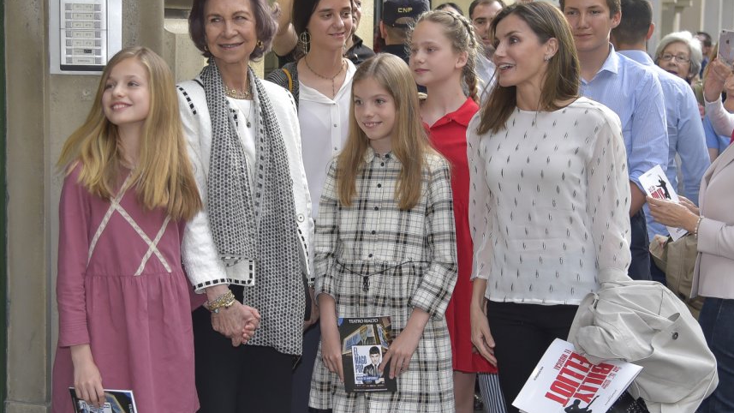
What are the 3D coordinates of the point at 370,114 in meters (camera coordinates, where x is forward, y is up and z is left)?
(4.17, 0.34, -0.01)

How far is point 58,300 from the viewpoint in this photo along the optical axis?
371 cm

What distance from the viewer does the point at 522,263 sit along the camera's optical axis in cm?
401

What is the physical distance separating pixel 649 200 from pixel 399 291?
3.73 ft

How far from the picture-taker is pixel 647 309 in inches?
151

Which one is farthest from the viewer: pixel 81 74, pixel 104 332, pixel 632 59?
pixel 632 59

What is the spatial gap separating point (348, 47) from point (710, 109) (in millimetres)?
2680

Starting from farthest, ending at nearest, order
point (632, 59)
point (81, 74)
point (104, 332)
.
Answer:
1. point (632, 59)
2. point (81, 74)
3. point (104, 332)

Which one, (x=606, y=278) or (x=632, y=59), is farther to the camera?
(x=632, y=59)

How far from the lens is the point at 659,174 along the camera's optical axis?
4.59m

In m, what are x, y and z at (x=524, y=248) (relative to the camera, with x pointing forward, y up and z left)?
(4.01, -0.15, -0.57)

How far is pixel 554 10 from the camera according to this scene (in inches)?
160

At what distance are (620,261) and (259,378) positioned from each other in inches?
54.1

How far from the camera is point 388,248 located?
13.5ft

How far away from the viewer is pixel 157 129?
150 inches

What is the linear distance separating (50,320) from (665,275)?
2.91 meters

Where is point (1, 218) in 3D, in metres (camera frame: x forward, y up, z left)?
(4.50, -0.05, 1.44)

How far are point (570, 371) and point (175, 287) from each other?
4.54 ft

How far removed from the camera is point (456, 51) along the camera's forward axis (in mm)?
4749

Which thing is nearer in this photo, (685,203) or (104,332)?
(104,332)

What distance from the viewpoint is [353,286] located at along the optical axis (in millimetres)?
4146

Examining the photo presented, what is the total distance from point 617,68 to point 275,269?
188cm
